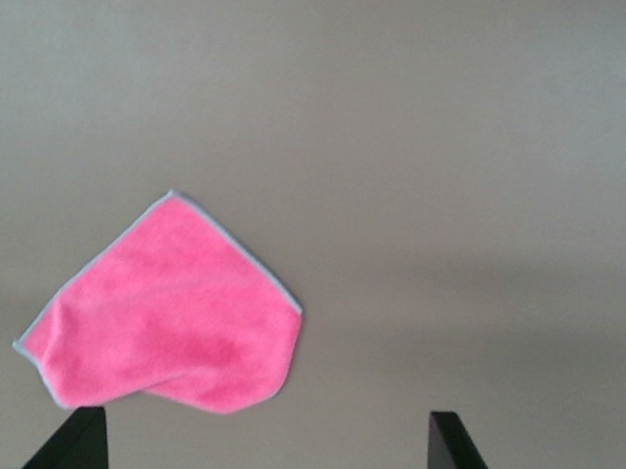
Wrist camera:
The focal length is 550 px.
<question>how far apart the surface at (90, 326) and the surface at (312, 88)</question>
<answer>32.2 cm</answer>
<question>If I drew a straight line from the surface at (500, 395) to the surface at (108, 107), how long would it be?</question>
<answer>48.2 cm</answer>
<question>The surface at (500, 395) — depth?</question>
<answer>56.4 cm</answer>
